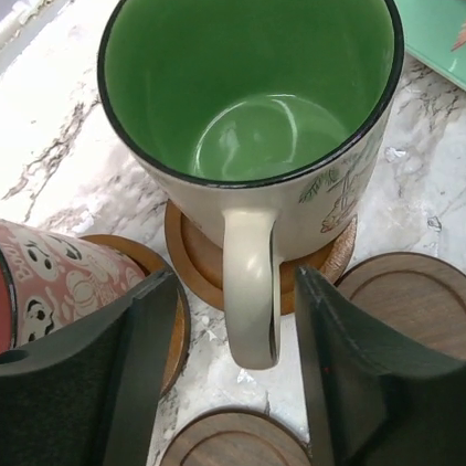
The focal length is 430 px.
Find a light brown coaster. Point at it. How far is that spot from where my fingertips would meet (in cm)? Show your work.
Where the fingertips would meet: pixel (233, 277), depth ~ 14.9 cm
Light brown coaster: pixel (240, 446), depth ~ 22.9 cm
Ahead = object depth - fingertip depth = 22.9 - 14.9 = 8.0 cm
Right of the fingertips ~ -0.1 cm
Down from the fingertips ~ 10.0 cm
Straight-line distance = sqrt(ahead**2 + right**2 + down**2) = sqrt(8.0**2 + (-0.1)**2 + 10.0**2) = 12.8 cm
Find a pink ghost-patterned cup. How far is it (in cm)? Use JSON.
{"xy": [9, 267], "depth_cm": 13.7}
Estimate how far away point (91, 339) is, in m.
0.084
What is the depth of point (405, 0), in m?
0.257
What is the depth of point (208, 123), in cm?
22.6
